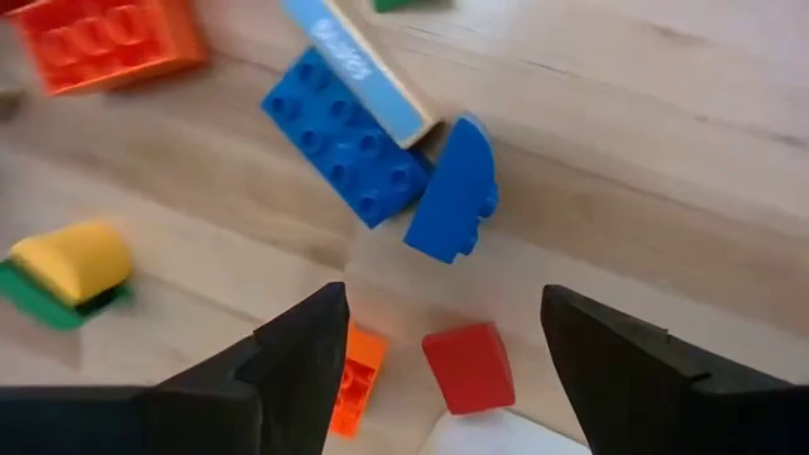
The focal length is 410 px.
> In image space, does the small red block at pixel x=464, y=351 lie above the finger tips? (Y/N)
N
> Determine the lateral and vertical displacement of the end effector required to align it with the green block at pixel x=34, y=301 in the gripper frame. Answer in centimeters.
19.3 cm left, 4.5 cm down
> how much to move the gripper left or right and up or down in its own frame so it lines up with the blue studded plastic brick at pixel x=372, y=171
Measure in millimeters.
25 mm left, 23 mm up
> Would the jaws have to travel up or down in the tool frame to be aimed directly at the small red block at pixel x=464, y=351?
down
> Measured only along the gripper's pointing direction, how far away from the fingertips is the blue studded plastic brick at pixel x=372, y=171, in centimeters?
5.5 cm
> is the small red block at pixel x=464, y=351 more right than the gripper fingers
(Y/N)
Y
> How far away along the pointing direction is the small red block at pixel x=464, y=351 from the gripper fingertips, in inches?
2.0 in
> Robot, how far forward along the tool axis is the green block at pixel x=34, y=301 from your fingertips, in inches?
3.0 in
